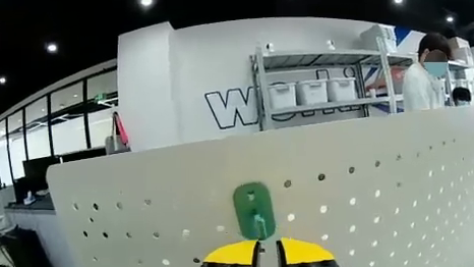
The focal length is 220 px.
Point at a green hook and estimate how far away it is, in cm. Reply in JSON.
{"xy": [254, 210], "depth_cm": 14.6}
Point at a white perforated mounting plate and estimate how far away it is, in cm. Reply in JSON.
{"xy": [392, 187], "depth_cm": 16.3}
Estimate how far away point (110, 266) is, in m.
0.132
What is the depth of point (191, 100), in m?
2.449
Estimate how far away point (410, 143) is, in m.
0.163
